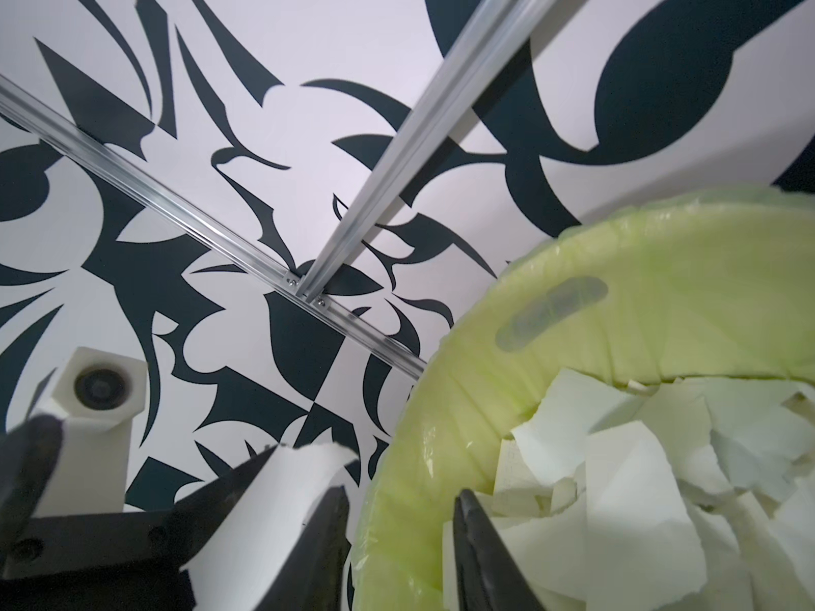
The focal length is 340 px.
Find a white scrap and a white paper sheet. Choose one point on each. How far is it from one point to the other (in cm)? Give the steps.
White scrap: at (646, 563), depth: about 18.4 cm
White paper sheet: at (585, 406), depth: about 25.4 cm
Difference in the image plane: about 6.0 cm
Depth difference = 25.4 - 18.4 = 7.0 cm
Total distance = sqrt(difference in the image plane^2 + depth difference^2) = sqrt(6.0^2 + 7.0^2) = 9.2 cm
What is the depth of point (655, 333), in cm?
21.8
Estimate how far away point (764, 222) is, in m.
0.129
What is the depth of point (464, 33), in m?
0.206
